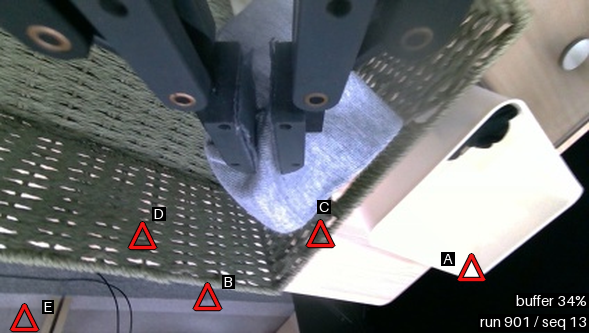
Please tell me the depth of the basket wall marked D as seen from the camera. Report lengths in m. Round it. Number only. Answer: 0.22
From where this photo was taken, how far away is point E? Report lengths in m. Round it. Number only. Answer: 1.17
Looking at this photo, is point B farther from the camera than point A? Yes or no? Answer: Yes
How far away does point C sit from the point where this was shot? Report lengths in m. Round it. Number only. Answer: 0.24
